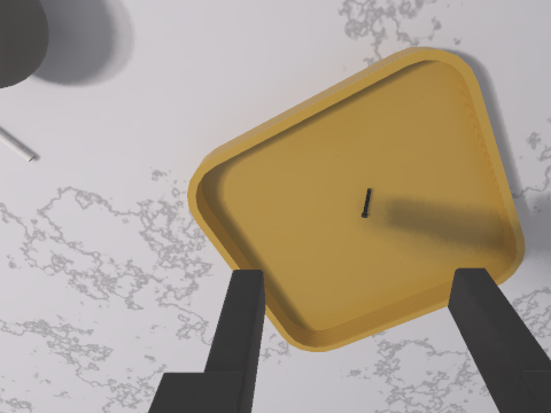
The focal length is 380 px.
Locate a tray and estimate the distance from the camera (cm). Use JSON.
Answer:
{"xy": [325, 184], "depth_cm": 26.1}

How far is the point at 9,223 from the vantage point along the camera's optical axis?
288 mm

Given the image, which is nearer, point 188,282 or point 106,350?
point 188,282

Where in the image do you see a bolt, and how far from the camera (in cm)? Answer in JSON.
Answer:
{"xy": [366, 203], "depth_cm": 26.2}

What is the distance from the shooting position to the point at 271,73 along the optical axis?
23.3 centimetres

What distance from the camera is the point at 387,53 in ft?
0.734

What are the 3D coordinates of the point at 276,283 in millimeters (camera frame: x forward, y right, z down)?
(301, 1, 61)

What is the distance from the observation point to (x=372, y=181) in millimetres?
258

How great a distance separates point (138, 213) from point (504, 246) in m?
0.272

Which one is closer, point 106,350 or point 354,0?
point 354,0

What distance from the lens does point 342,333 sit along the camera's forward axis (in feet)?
1.015

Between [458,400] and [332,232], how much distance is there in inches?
9.33

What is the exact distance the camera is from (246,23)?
0.724ft

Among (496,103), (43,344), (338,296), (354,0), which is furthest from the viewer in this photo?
(43,344)

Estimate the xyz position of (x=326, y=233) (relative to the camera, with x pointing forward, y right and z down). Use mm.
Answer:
(279, 38, 20)

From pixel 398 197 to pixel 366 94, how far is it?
77mm

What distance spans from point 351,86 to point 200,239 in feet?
0.509

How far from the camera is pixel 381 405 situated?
1.210 ft

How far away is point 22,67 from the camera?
198 millimetres
